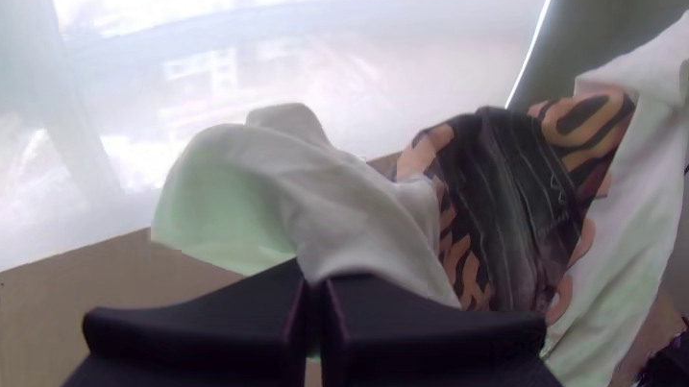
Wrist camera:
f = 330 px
Q: How far away does the surface at column 204, row 22 sit from the point where this was shot?
A) 21.6 cm
B) 46.0 cm
A: B) 46.0 cm
Q: How far does the surface at column 204, row 22 sit from the surface at column 341, row 59?
A) 108.5 cm
B) 30.0 cm
C) 57.0 cm
D) 206.4 cm
A: B) 30.0 cm
Q: what's the real distance the surface at column 503, row 33 to the surface at column 331, row 45
A) 238.3 cm
B) 27.8 cm
C) 56.9 cm
D) 116.4 cm
A: C) 56.9 cm
